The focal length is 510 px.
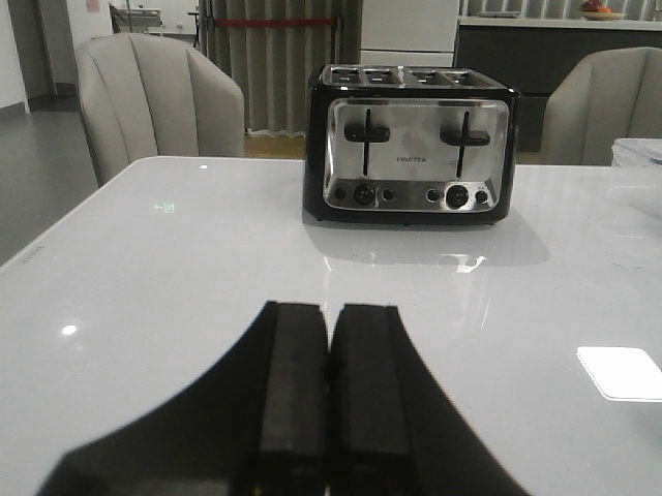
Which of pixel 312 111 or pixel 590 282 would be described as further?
pixel 312 111

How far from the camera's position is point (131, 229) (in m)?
0.628

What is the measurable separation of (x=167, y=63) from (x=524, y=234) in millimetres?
1412

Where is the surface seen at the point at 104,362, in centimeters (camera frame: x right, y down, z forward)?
(-17.6, 10.7, 39.7)

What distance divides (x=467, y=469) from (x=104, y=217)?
0.674m

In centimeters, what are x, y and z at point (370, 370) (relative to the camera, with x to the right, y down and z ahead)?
(0.7, 2.5, 8.9)

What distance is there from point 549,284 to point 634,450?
0.215 meters

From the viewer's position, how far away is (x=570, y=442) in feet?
1.095

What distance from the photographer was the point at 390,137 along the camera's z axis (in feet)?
1.995

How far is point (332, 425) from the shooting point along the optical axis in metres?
0.078

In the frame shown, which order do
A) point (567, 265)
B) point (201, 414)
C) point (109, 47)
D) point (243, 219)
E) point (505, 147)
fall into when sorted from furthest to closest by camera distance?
point (109, 47), point (243, 219), point (505, 147), point (567, 265), point (201, 414)

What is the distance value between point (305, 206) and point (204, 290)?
0.204 metres

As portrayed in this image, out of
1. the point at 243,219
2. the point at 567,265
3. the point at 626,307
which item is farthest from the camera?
the point at 243,219

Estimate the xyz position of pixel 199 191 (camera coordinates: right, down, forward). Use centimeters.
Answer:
(-19.9, -5.0, 76.3)

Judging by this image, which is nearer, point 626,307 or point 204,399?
point 204,399

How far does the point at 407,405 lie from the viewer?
0.264 ft

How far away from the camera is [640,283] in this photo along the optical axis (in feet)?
1.750

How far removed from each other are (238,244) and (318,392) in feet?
1.717

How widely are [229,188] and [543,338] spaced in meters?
0.506

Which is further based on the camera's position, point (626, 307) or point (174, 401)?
point (626, 307)

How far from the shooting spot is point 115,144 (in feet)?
4.990

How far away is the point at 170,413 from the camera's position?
73 millimetres

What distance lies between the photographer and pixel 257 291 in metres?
0.497
